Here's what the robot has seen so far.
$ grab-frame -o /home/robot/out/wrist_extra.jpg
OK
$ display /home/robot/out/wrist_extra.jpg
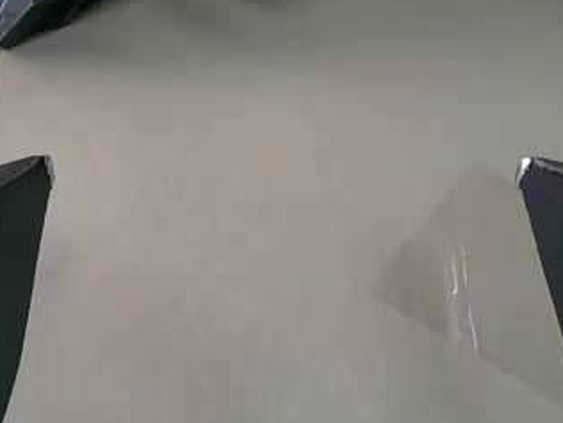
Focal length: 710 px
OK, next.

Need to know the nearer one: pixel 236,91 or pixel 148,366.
pixel 148,366
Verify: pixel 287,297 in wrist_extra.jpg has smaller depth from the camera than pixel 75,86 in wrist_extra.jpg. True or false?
True
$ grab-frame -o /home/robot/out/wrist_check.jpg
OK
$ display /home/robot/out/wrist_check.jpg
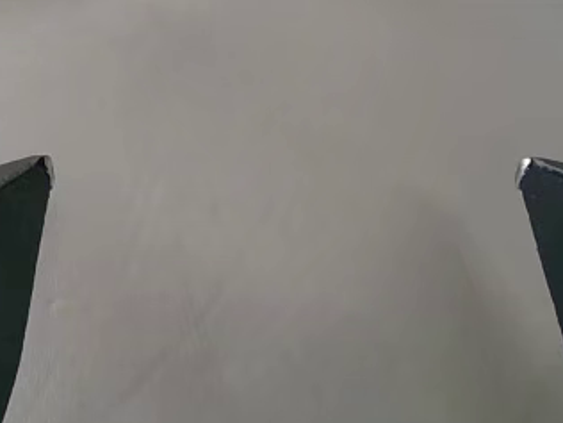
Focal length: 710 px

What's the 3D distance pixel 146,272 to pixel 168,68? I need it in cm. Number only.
5.2
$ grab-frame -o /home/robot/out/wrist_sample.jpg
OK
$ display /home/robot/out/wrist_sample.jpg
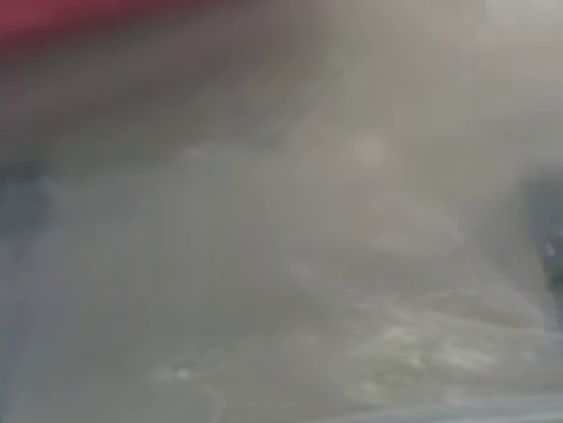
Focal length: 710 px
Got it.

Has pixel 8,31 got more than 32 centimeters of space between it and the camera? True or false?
False
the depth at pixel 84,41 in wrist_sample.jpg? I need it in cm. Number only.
16.3
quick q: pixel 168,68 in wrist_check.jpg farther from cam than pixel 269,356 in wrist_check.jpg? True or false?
True
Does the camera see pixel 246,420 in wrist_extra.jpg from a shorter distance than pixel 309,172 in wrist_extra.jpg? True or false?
True
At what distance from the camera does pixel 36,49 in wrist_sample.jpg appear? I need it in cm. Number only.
16.0
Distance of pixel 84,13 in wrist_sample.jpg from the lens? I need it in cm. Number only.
16.2
